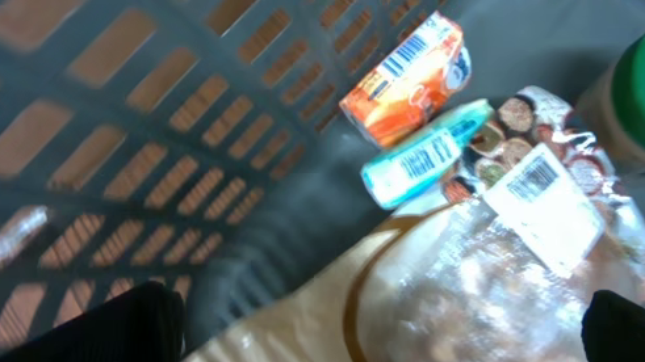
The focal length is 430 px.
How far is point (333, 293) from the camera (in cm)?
20.4
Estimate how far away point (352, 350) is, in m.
0.191
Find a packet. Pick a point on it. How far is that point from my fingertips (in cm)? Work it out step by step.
Where the fingertips would meet: pixel (373, 309), depth ≈ 9.5 cm
Packet: pixel (401, 92), depth ≈ 22.5 cm
Forward = object depth - fingertip depth = 22.5 - 9.5 = 13.0 cm
Right of the fingertips ≈ 1.3 cm
Down from the fingertips ≈ -6.9 cm
Straight-line distance = √(forward² + right² + down²) = √(13.0² + 1.3² + (-6.9)²) = 14.8 cm
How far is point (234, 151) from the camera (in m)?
0.205
